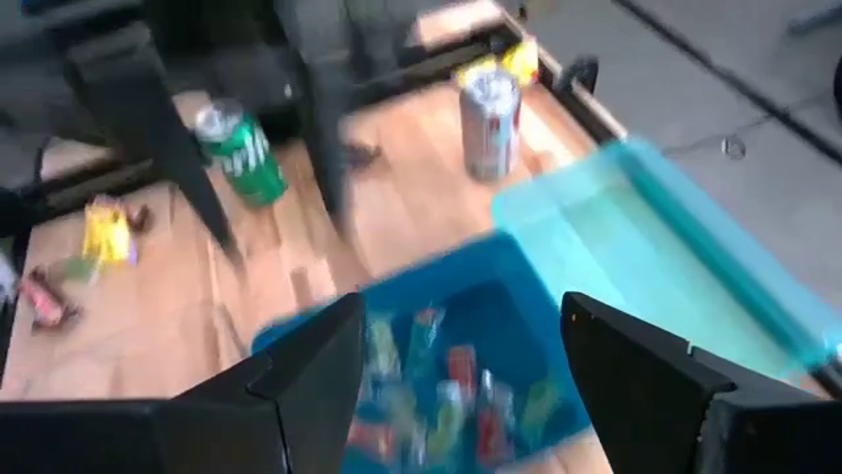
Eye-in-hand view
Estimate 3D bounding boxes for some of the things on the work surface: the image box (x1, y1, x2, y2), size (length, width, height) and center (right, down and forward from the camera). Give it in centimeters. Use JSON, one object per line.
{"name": "red wrapped candy", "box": [476, 407, 510, 466], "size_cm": [4.0, 2.5, 2.3], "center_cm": [6.1, 17.1, 36.1]}
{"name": "silver soda can", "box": [459, 68, 521, 180], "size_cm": [6.1, 5.3, 12.3], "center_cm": [7.7, -11.3, 48.2]}

